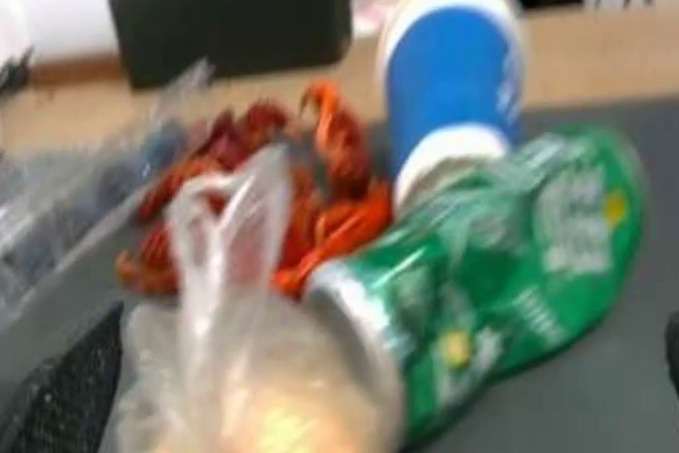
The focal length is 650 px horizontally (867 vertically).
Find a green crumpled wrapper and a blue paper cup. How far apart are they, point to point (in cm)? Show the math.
Green crumpled wrapper: pixel (496, 266), depth ≈ 24.6 cm
Blue paper cup: pixel (448, 70), depth ≈ 34.9 cm
Gap in the image plane ≈ 8.3 cm
Depth gap = 34.9 - 24.6 = 10.3 cm
Total distance = sqrt(gap in the image plane^2 + depth gap^2) = sqrt(8.3^2 + 10.3^2) = 13.2 cm
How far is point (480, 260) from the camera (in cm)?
24.2
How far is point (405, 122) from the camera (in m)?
0.350
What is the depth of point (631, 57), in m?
0.534
